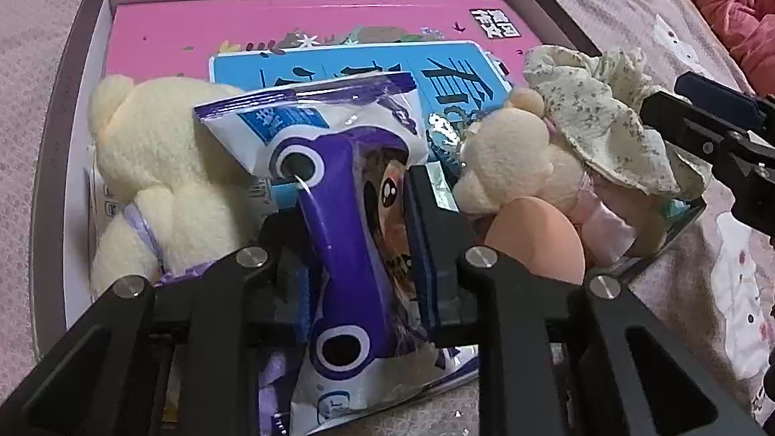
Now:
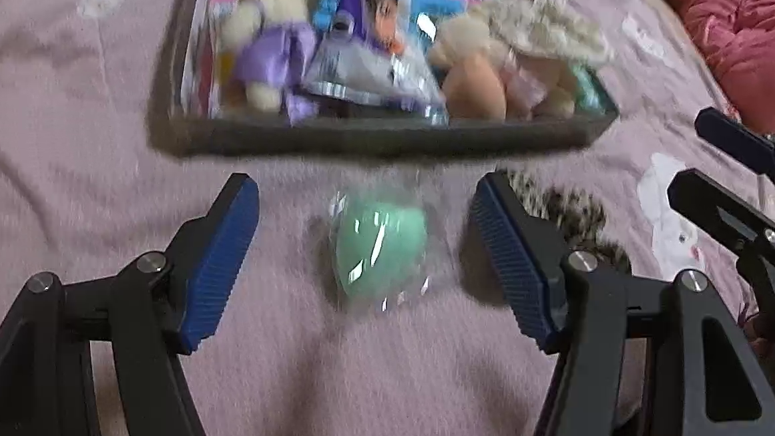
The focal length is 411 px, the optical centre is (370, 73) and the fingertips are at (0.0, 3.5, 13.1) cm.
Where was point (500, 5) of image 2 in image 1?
[558, 80]
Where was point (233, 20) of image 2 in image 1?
[102, 253]
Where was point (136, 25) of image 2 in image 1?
out of view
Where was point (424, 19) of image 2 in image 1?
[438, 119]
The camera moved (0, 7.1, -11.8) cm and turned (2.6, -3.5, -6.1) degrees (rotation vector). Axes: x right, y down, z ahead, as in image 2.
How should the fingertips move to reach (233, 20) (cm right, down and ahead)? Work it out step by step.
Same point in image 1: (102, 253)
Lens distortion: too large to triangulate
Estimated depth ≈ 20.1 cm
Right of the camera ≈ -7.0 cm
Down from the camera ≈ -2.7 cm
Offset = (right, down, depth) - fingertips = (-7.0, -2.7, 20.1) - (0.0, 3.5, 13.1) = (-7.0, -6.2, 7.0) cm
Would the fingertips close on that exact spot? no
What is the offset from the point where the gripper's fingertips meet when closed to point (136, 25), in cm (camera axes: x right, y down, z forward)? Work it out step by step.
Same point in image 1: out of view, so can't triangulate
Estimated depth ≈ 23.8 cm
Right of the camera ≈ -15.4 cm
Down from the camera ≈ -3.1 cm
Offset = (right, down, depth) - fingertips = (-15.4, -3.1, 23.8) - (0.0, 3.5, 13.1) = (-15.4, -6.6, 10.7) cm
Would the fingertips close on that exact spot? no
